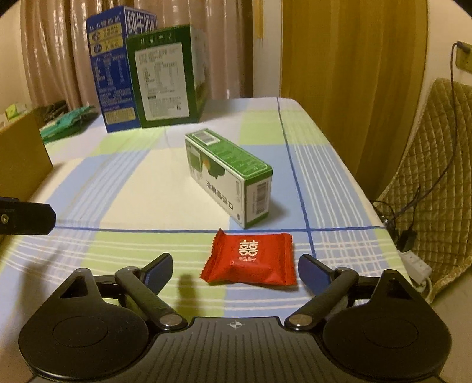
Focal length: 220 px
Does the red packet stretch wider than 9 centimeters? No
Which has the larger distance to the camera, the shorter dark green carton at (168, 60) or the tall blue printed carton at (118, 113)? Probably the tall blue printed carton.
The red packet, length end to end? It's 6 centimeters long.
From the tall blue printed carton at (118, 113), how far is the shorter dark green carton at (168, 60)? roughly 16 centimeters
